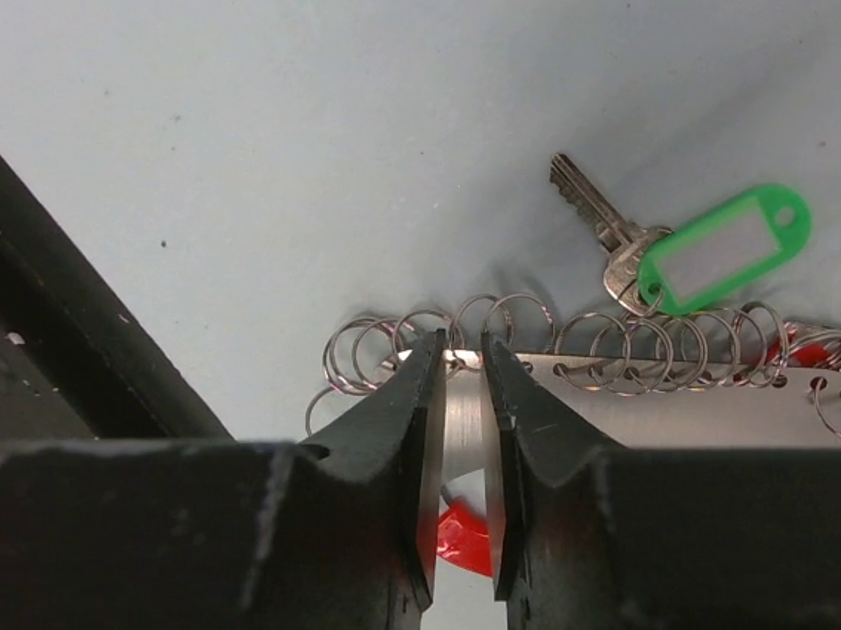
Query: In the camera view, does sliding the green tag at (758,230) away from the silver key at (623,237) mean moving it right or left?
Result: right
Query: When pixel columns are numbered from the right, which object has the smaller column index, the green tag at (758,230) or the silver key at (623,237)?
Result: the green tag
